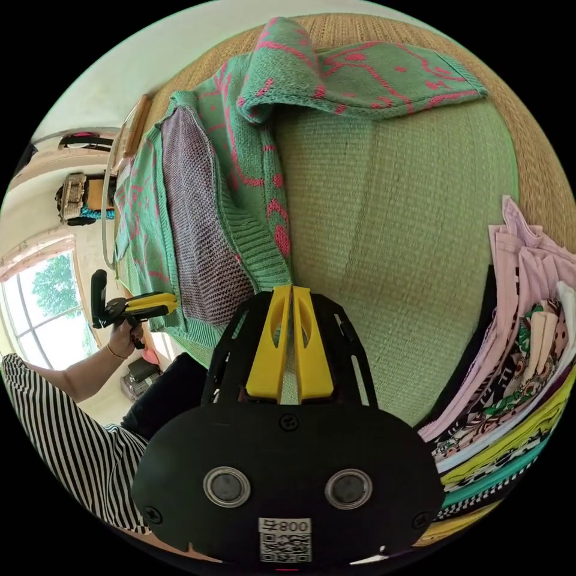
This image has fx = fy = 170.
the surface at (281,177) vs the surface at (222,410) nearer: The surface at (222,410)
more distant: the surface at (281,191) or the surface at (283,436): The surface at (281,191)
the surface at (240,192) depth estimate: 6 in
